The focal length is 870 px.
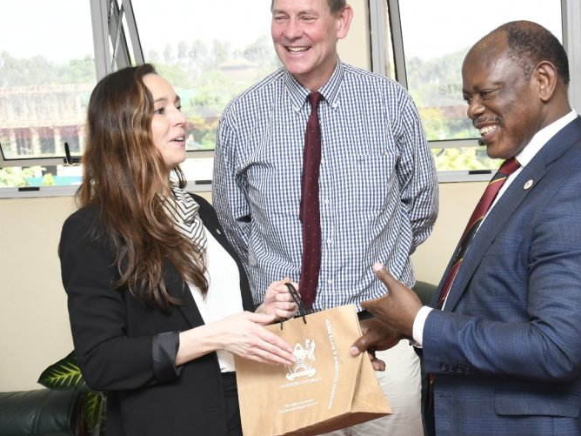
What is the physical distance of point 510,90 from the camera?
170 cm

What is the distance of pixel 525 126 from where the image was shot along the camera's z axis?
5.63 ft

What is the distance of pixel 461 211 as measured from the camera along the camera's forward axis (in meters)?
4.13

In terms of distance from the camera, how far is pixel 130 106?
1.96 m

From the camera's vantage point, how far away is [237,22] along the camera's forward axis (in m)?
4.88

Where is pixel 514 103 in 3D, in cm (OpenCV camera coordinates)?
(45, -23, 171)

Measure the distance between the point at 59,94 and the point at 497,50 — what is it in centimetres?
381

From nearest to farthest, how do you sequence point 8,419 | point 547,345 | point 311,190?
point 547,345
point 311,190
point 8,419

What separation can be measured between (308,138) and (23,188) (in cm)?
261

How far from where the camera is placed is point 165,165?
2004 millimetres

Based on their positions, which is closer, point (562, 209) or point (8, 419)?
point (562, 209)

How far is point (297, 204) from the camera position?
2.52 meters

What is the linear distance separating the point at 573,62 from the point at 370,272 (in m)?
2.20

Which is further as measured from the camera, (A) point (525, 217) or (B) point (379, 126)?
(B) point (379, 126)

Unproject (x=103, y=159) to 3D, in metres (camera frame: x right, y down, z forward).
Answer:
(-0.42, -0.13, 1.95)

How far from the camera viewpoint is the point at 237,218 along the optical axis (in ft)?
9.07

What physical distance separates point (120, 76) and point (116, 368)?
677 mm

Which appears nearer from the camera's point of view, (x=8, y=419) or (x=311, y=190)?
(x=311, y=190)

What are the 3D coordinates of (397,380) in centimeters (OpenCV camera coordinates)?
(31, 47, 249)

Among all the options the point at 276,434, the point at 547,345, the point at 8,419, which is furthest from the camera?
the point at 8,419

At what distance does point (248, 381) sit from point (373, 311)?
32cm

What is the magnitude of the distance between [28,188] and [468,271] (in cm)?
347

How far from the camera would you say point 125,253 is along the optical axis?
1.85 meters
